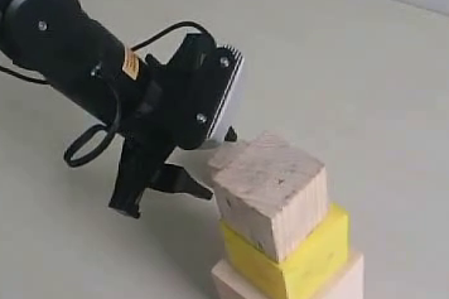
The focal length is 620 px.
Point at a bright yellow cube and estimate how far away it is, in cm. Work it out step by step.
Position in the image: (289, 281)
Opposite edges: (237, 269), (348, 253)
Size in the image = √((348 - 237)² + (269 - 253)²) = 112 px
True size ≈ 7.9 cm
Distance = focal length · true size / size in the image = 620 · 7.9 / 112 = 43.7 cm
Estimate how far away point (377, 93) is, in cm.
64.9
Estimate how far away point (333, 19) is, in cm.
73.0
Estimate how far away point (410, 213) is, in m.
0.557
